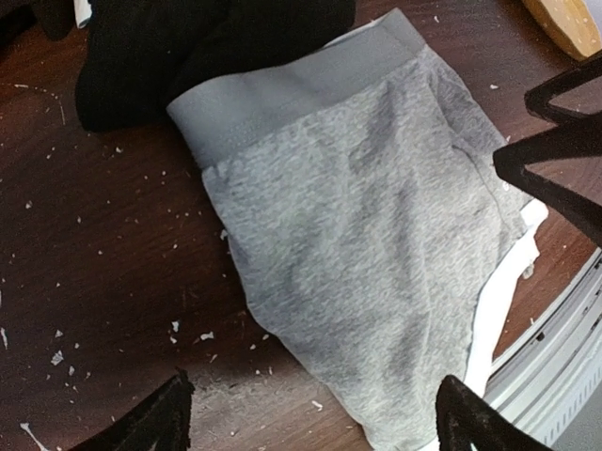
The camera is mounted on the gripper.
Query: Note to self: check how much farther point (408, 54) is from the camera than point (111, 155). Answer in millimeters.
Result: about 33 mm
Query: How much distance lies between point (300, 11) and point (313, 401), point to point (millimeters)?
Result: about 191 mm
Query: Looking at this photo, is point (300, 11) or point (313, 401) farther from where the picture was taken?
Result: point (313, 401)
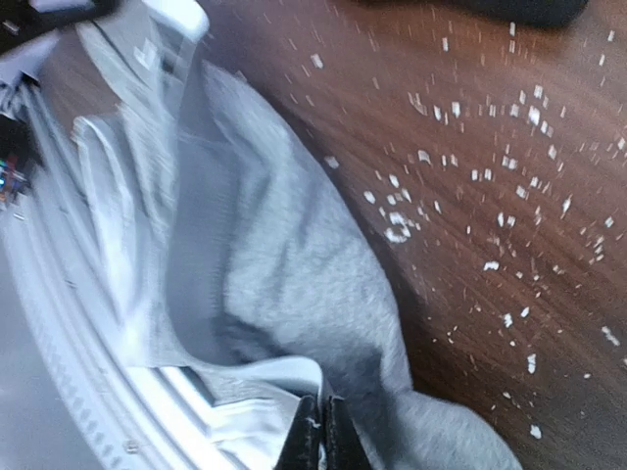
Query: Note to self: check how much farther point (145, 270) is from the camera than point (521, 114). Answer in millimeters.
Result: about 46 mm
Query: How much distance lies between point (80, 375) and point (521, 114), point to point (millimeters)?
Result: about 326 mm
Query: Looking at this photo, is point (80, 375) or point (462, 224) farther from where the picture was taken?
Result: point (80, 375)
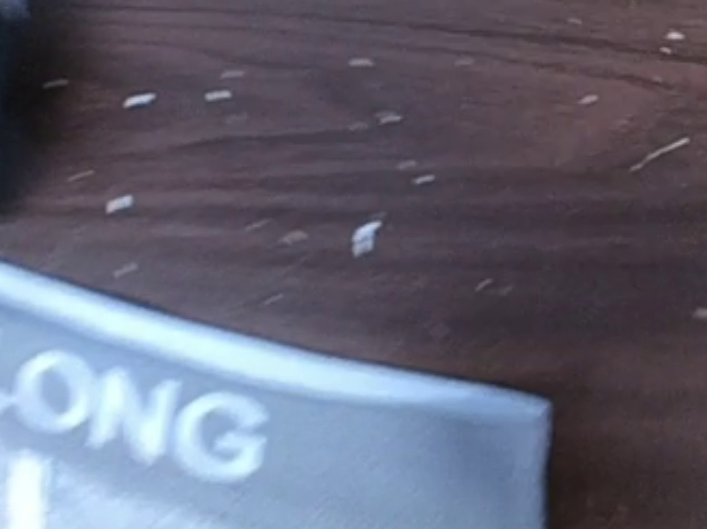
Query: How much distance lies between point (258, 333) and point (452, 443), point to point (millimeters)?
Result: about 48 mm
